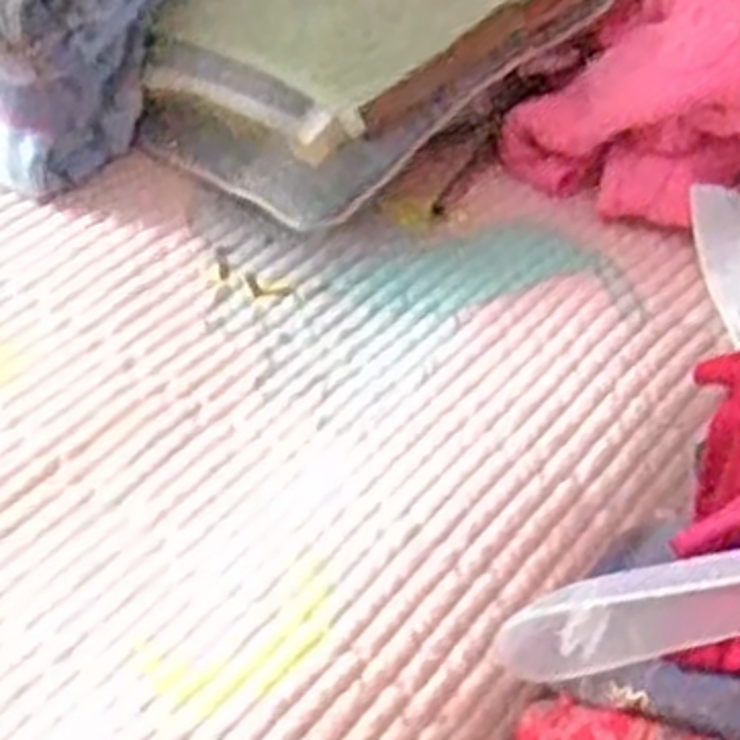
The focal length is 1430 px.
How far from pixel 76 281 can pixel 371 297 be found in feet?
0.455

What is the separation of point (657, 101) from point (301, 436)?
273 millimetres

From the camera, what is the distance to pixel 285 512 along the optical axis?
58.2 cm

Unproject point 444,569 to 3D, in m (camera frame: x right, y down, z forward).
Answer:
(0.029, 0.078, 0.555)

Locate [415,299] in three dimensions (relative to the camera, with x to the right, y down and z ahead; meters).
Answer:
(0.022, -0.034, 0.690)

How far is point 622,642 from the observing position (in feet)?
1.492

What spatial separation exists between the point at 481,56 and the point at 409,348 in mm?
184

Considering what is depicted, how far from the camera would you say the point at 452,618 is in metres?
0.538

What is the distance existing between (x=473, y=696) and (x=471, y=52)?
0.361m

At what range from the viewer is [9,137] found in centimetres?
72.2

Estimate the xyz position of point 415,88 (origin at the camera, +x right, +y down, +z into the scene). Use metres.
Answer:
(0.023, -0.139, 0.709)

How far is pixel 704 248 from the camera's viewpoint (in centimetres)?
71.3

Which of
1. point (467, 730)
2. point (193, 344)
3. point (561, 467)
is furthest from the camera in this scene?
point (193, 344)

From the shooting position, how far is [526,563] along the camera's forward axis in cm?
56.3

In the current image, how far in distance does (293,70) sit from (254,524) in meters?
0.252

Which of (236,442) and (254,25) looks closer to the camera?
(236,442)

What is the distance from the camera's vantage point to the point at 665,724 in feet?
1.522

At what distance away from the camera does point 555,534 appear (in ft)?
1.886

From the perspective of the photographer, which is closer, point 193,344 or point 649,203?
point 193,344

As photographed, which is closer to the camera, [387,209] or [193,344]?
[193,344]

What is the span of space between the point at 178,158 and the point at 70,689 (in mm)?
328

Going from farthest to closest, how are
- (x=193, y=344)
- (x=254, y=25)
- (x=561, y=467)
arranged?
(x=254, y=25) > (x=193, y=344) > (x=561, y=467)

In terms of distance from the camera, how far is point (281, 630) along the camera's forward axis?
53.5cm
